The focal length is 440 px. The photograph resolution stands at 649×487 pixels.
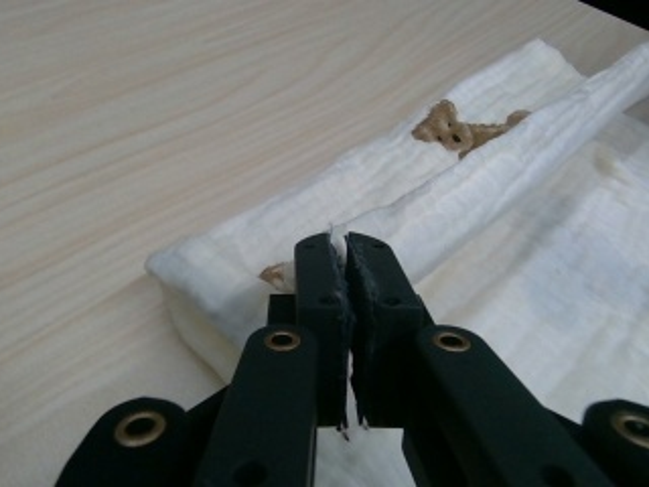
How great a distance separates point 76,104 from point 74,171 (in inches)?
2.04

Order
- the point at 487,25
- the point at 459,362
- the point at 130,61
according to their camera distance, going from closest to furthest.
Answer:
the point at 459,362 → the point at 130,61 → the point at 487,25

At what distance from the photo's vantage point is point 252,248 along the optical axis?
0.179m

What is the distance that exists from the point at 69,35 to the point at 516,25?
1.049ft

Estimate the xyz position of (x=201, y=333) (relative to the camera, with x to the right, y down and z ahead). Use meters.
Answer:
(-0.041, 0.030, 0.143)

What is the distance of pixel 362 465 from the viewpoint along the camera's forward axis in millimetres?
141

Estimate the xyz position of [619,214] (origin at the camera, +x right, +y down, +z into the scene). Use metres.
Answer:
(0.148, -0.015, 0.228)

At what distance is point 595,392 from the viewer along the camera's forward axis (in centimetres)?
16.7

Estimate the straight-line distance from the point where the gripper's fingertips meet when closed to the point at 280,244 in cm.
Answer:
7.3

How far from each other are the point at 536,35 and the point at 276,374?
36.7 cm

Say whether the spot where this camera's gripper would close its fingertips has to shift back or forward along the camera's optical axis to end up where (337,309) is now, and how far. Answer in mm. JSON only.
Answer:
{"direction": "back", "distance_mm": 34}

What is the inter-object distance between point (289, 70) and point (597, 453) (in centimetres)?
25.9

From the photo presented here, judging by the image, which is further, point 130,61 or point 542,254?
point 130,61

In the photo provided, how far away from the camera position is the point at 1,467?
4.96 inches

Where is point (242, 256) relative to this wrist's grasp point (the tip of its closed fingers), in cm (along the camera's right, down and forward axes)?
(-3.7, -0.2, 6.2)

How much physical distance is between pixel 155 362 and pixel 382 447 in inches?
3.25

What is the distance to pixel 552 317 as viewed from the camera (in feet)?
0.605

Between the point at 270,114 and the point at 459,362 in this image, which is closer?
the point at 459,362

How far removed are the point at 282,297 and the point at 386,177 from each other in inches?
5.18

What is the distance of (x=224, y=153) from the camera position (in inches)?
8.62

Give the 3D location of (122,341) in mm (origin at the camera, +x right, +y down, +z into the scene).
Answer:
(-73, 35, 154)

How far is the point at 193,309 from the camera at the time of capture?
133mm

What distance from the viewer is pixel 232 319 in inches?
4.70

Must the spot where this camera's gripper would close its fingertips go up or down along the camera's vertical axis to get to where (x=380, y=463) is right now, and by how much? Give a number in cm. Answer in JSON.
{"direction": "down", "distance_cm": 6.3}

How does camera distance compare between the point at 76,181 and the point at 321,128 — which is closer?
the point at 76,181

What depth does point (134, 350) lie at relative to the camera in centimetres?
15.3

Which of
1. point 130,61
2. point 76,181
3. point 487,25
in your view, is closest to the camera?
point 76,181
